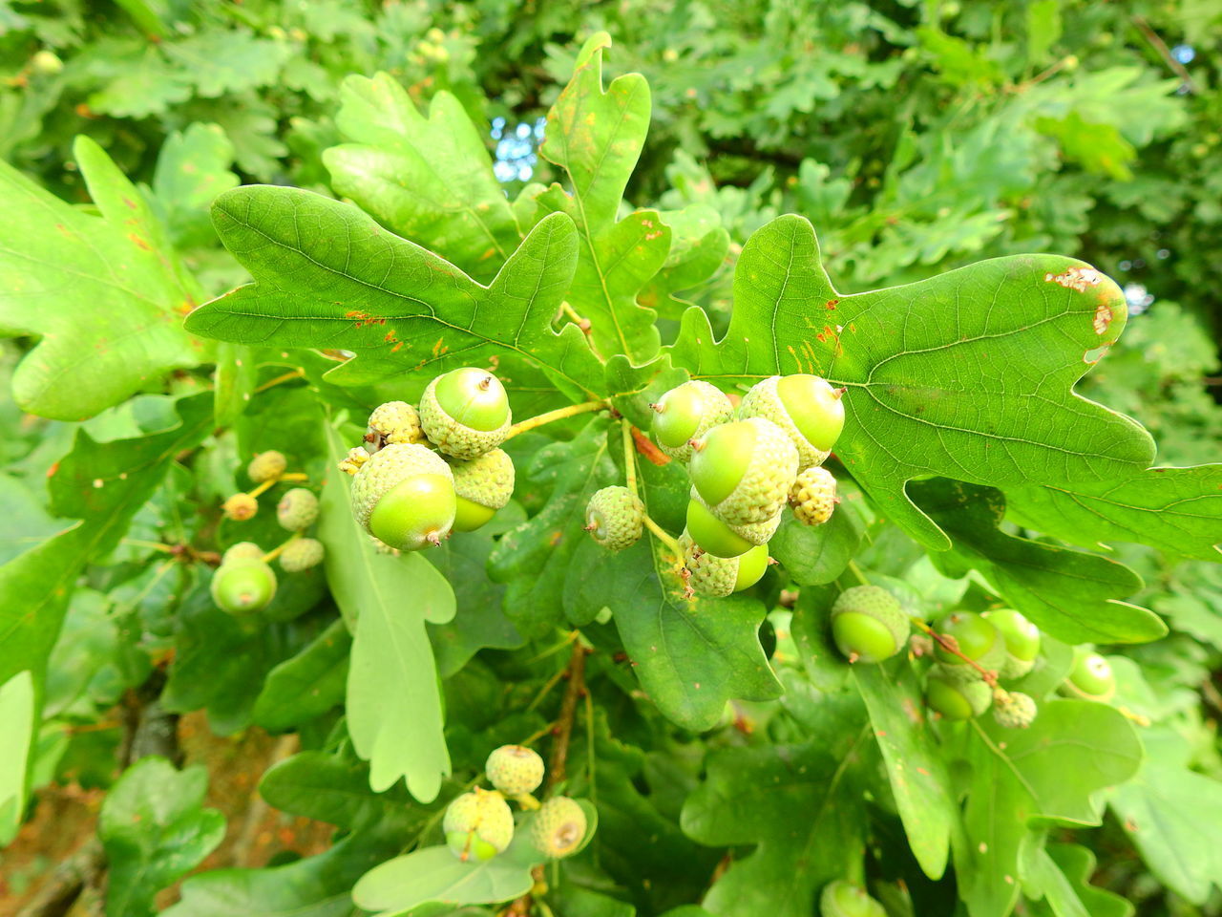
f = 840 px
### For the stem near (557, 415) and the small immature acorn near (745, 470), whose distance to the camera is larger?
the stem

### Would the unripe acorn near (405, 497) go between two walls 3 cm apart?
yes

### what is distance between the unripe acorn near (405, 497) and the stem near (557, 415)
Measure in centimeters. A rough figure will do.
4 cm

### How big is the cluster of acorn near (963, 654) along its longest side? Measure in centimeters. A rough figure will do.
7 cm

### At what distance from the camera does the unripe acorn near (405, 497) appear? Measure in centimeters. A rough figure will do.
12 cm

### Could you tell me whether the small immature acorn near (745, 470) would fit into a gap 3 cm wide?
yes

